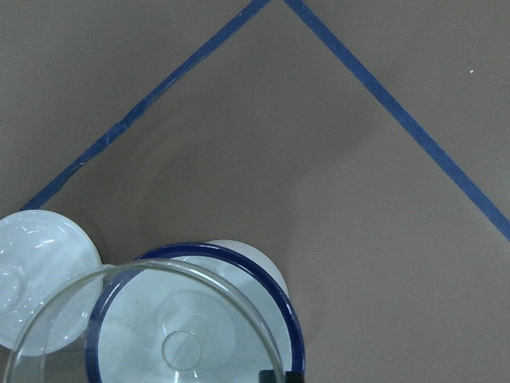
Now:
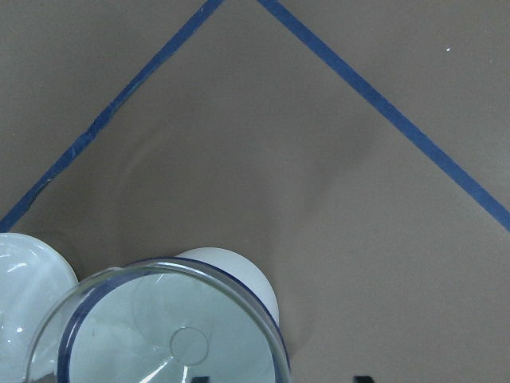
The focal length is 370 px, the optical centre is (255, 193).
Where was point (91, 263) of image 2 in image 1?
[114, 245]
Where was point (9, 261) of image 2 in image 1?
[39, 237]
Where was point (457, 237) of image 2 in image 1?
[467, 249]
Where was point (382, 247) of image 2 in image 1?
[394, 253]
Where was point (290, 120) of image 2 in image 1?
[315, 125]
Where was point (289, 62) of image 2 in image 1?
[319, 71]
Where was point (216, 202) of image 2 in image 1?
[238, 197]
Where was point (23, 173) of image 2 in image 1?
[58, 155]
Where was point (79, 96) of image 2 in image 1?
[117, 87]
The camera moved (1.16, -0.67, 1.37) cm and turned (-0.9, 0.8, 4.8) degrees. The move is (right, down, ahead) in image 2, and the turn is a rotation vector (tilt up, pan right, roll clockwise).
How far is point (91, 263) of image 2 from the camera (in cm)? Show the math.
Same point in image 1: (114, 245)
Lens distortion: small
With the camera's turn undone = (114, 245) rotated by (0.9, -0.8, -4.8) degrees = (113, 251)
Disparity in x = 113 - 91 = 22 px
Pixels from centre = 113 - 255 = -142 px
Depth = (focal length · move right - pixels from centre · move ahead) / disparity = (370 · 1.16 - (-142) · 1.37) / 22 = (429.2 - (-194.54)) / 22 = 623.74 / 22 = 28.4 cm
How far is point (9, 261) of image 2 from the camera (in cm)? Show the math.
Same point in image 1: (39, 237)
Lens distortion: small
With the camera's turn undone = (39, 237) rotated by (0.9, -0.8, -4.8) degrees = (37, 250)
Disparity in x = 37 - 9 = 28 px
Pixels from centre = 37 - 255 = -218 px
Depth = (focal length · move right - pixels from centre · move ahead) / disparity = (370 · 1.16 - (-218) · 1.37) / 28 = (429.2 - (-298.66)) / 28 = 727.86 / 28 = 26.0 cm
